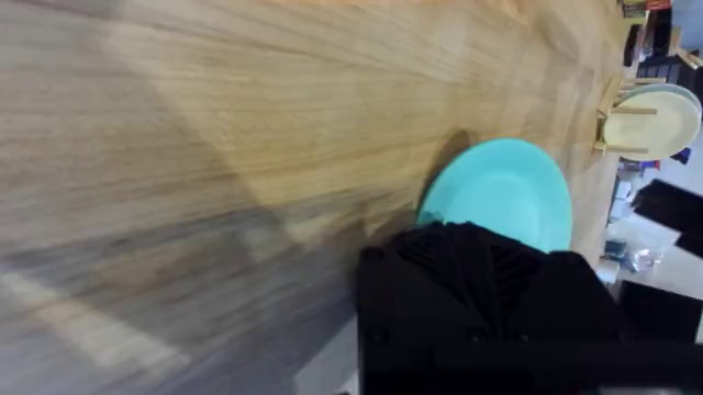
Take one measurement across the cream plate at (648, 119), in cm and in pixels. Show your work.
True size ≈ 10.7 cm
Edge pixels: (651, 92), (651, 159)
Size in pixels = 159 − 92 = 67 px
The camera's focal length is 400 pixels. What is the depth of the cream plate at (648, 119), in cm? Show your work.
Distance = focal length × true size ÷ size in pixels = 400 × 10.7 ÷ 67 = 63.9 cm
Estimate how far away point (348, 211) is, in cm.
15.5
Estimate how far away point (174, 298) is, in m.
0.103
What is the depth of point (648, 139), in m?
0.609
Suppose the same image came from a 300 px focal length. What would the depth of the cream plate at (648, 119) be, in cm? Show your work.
Distance = focal length × true size ÷ size in pixels = 300 × 10.7 ÷ 67 = 47.9 cm
